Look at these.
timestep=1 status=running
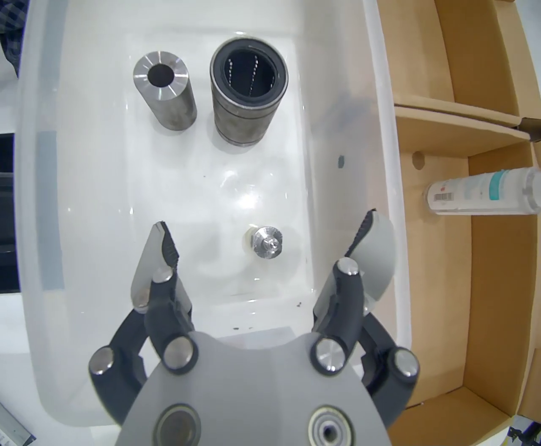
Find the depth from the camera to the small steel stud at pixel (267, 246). 156 millimetres
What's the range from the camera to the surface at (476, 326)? 235 millimetres
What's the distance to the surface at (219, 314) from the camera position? 197 millimetres
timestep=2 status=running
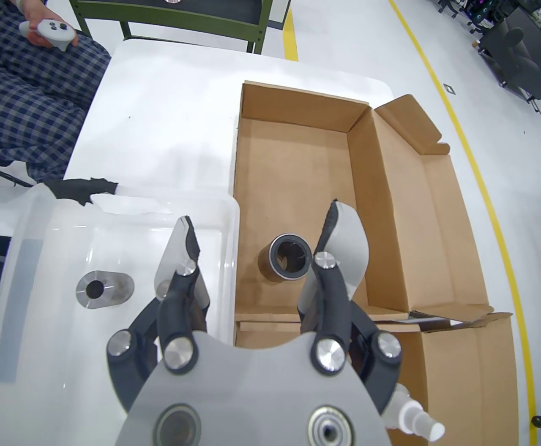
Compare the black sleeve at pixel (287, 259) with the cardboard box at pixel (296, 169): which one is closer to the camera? the black sleeve
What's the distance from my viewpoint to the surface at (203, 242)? 282 millimetres
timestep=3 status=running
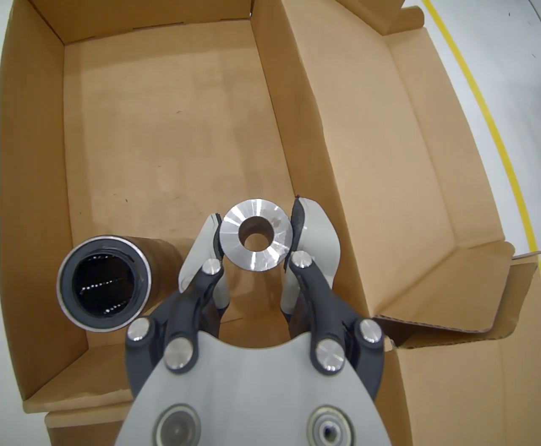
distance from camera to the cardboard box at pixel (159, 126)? 191 millimetres
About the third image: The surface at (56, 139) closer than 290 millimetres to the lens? yes
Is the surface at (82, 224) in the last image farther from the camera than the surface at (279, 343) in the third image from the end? no
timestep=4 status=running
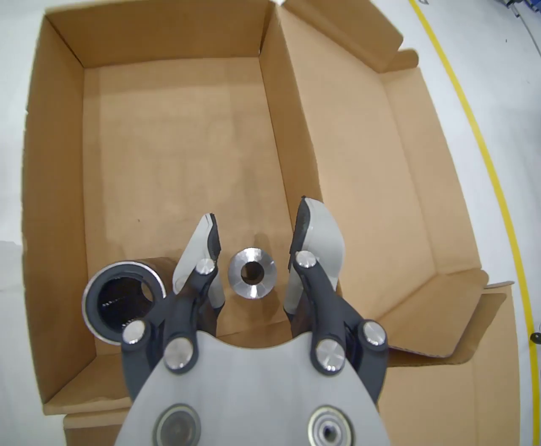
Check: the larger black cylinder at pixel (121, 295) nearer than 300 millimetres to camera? yes
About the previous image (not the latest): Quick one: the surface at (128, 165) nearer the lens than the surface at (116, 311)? no
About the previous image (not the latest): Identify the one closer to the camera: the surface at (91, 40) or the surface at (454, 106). the surface at (91, 40)
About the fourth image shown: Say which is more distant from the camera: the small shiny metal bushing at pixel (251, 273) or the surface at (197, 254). the small shiny metal bushing at pixel (251, 273)
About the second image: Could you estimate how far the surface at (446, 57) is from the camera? 1909 millimetres
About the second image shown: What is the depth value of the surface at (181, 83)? 365 millimetres
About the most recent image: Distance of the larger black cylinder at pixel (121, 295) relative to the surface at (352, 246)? 174 millimetres
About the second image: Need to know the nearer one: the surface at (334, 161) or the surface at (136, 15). the surface at (334, 161)
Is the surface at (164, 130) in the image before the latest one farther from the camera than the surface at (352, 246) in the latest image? yes
